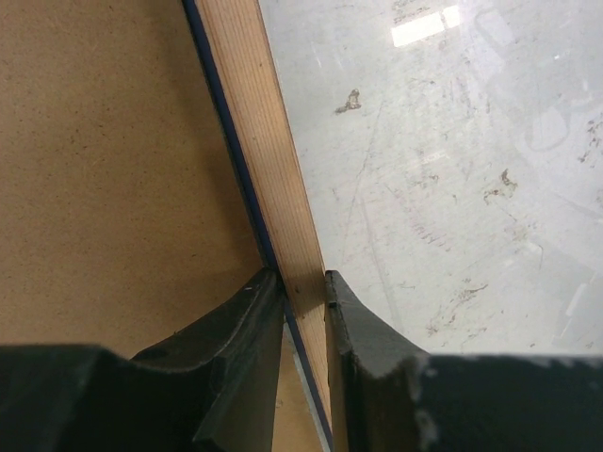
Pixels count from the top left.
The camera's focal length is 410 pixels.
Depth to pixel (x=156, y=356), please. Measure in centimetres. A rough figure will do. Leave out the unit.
7
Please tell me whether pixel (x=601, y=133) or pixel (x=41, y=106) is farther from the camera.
pixel (x=601, y=133)
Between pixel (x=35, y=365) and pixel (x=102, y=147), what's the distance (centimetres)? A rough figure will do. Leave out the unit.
10
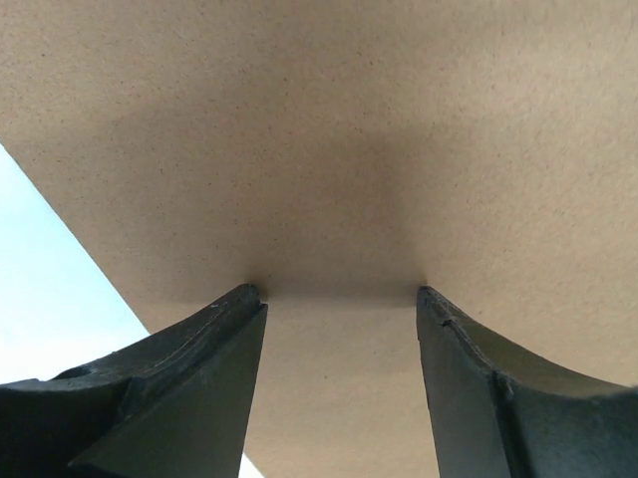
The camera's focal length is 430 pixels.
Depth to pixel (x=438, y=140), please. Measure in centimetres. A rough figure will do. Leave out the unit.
12
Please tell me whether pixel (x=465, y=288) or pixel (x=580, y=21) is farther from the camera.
pixel (x=465, y=288)
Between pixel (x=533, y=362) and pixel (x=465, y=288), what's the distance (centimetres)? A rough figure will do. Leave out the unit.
7
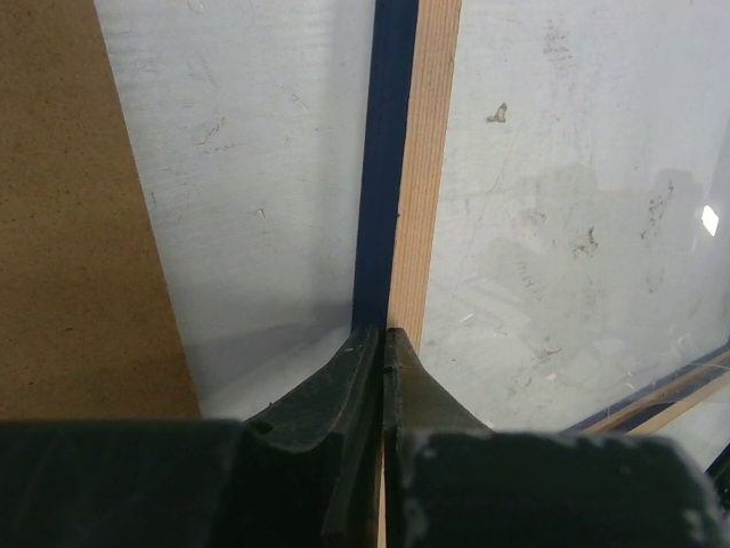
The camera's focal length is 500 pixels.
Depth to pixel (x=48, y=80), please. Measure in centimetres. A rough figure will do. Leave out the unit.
10
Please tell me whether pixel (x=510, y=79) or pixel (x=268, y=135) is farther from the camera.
pixel (x=510, y=79)
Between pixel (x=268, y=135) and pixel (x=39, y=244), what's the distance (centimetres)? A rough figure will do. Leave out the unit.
6
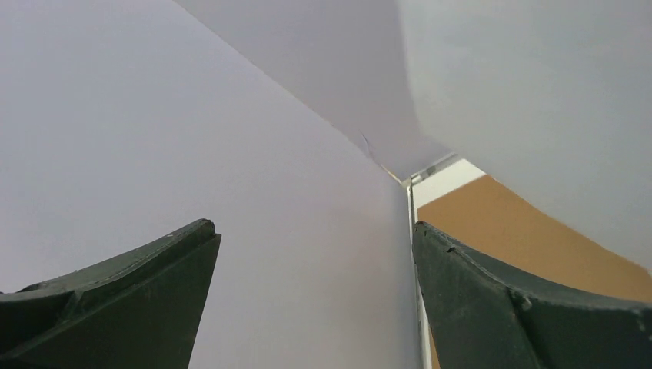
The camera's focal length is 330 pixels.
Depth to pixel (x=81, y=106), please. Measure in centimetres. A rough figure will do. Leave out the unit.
38
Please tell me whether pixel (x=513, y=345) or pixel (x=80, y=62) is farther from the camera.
pixel (x=80, y=62)
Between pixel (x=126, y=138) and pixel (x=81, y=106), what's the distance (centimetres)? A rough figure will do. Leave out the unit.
6
